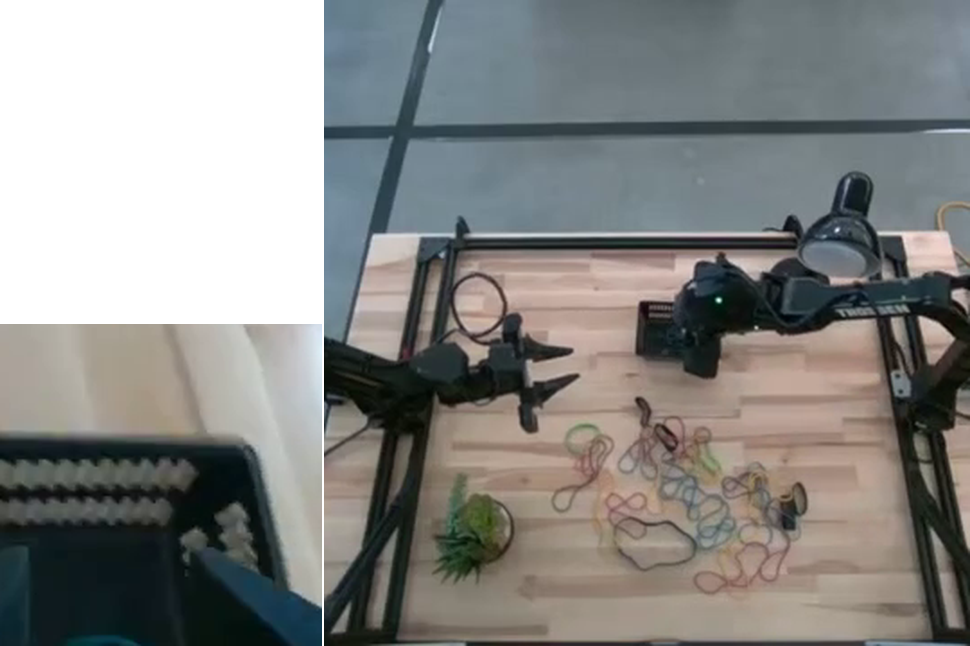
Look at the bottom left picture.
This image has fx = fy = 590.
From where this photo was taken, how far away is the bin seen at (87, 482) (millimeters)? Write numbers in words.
Two hundred two millimetres
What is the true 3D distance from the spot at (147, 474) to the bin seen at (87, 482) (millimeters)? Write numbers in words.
Twenty-one millimetres
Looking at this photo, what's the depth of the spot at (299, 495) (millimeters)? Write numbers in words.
Two hundred seventy-six millimetres
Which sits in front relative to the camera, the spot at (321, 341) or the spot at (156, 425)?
The spot at (156, 425)
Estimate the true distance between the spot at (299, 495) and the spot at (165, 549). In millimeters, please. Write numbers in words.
Seventy-three millimetres
